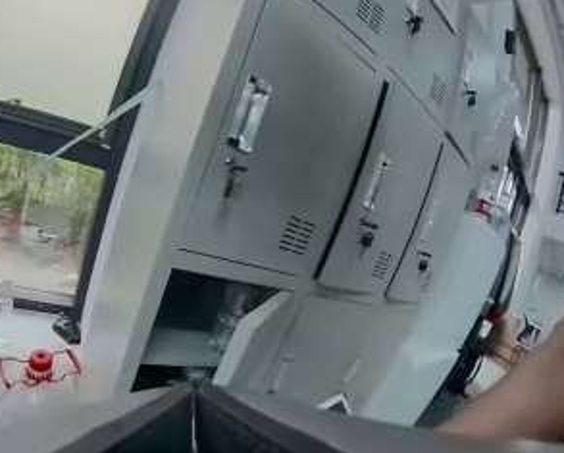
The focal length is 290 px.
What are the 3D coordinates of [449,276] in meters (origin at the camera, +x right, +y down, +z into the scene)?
(0.602, 0.169, 1.032)

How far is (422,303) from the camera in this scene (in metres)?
0.963

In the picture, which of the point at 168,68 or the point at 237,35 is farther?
the point at 168,68

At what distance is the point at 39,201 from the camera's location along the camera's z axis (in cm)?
83.7

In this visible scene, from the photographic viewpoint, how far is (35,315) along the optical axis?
0.798 metres

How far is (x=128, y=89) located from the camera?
2.967 ft

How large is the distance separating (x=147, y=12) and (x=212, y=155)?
0.949 m

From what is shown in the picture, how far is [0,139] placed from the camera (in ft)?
2.135

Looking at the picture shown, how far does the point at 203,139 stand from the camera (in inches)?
15.13

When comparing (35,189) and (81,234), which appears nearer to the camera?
(35,189)

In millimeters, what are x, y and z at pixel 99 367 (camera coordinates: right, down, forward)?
(-371, 306, 491)

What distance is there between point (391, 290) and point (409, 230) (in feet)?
0.528

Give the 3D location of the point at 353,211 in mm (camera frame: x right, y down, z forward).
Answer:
(139, -30, 588)

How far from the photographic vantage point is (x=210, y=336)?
0.643m

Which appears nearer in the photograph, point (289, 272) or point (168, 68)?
point (289, 272)

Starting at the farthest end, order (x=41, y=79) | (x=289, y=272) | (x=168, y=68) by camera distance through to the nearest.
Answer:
1. (x=41, y=79)
2. (x=168, y=68)
3. (x=289, y=272)

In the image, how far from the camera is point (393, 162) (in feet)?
2.093

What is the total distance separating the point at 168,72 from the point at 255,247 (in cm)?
46.8

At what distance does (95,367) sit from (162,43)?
1.098 m

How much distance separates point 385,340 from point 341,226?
0.509 meters

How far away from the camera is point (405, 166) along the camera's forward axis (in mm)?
671

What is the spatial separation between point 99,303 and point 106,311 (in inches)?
3.74

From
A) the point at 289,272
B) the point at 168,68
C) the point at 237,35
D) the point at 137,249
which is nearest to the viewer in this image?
the point at 237,35
